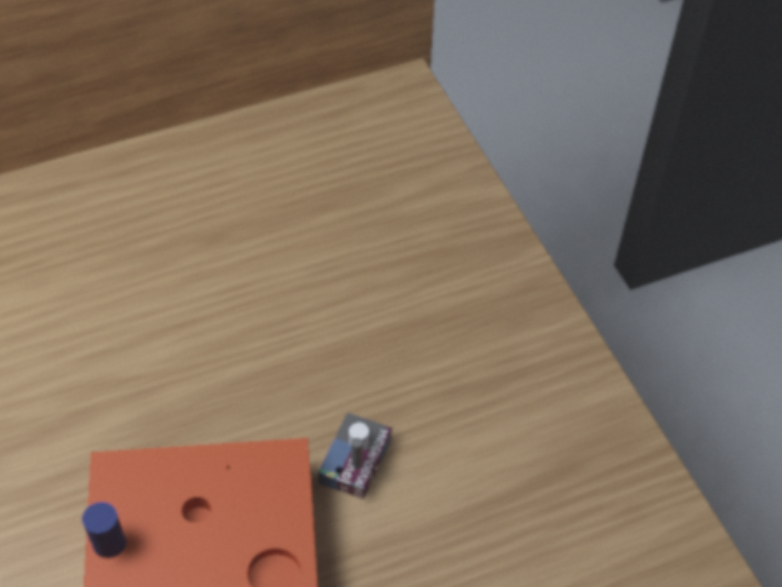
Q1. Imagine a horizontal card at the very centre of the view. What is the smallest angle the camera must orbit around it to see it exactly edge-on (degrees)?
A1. 51

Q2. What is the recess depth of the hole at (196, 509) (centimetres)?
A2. 2.0

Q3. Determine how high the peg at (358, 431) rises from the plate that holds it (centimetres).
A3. 2.1

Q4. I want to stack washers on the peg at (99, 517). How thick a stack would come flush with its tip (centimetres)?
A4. 4.8

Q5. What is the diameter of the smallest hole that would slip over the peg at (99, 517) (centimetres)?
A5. 2.9

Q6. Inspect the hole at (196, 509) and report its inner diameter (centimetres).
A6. 2.7

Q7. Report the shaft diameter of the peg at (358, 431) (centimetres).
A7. 1.8

